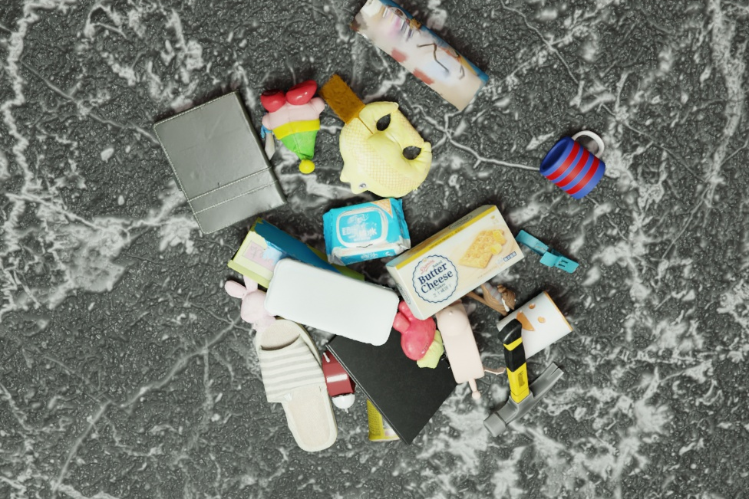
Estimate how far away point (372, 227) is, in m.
1.15
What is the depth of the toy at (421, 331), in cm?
121.6
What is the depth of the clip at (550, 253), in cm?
121.3
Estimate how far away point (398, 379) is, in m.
1.22
